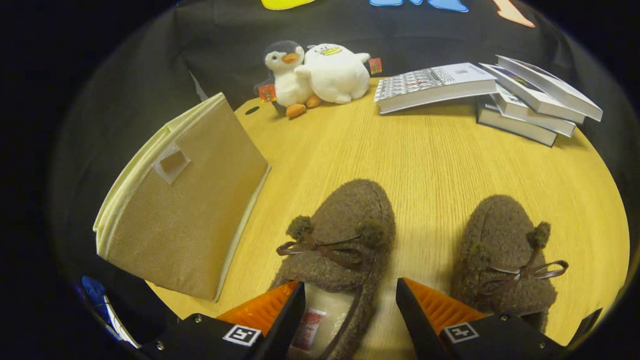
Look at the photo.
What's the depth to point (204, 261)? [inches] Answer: 8.4 inches
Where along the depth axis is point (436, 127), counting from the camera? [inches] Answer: 12.2 inches
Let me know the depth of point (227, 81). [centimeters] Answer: 81.5 centimeters
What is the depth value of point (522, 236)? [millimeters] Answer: 97 millimeters
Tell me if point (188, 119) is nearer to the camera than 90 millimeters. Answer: no
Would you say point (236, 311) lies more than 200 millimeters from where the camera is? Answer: no
